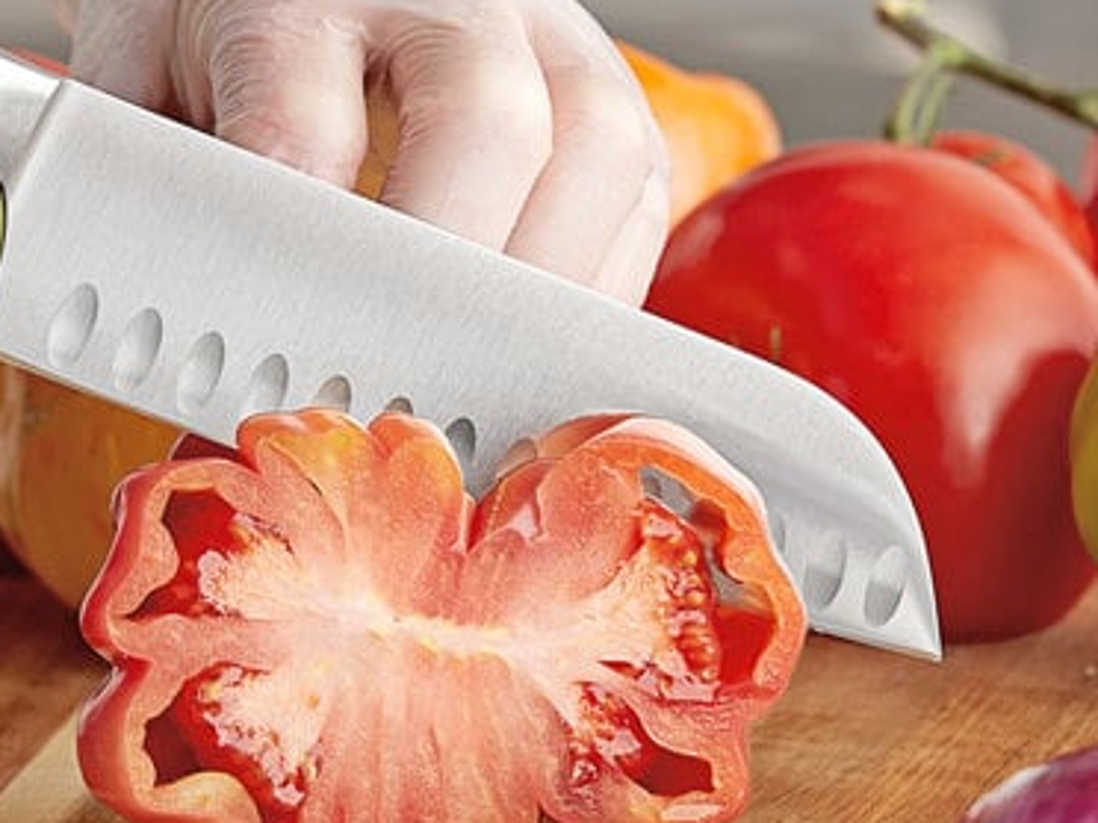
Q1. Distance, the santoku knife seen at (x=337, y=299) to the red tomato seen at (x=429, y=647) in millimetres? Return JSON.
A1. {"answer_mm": 74}

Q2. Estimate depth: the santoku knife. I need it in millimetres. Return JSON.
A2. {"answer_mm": 916}

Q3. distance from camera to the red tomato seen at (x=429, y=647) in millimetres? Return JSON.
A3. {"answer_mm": 872}

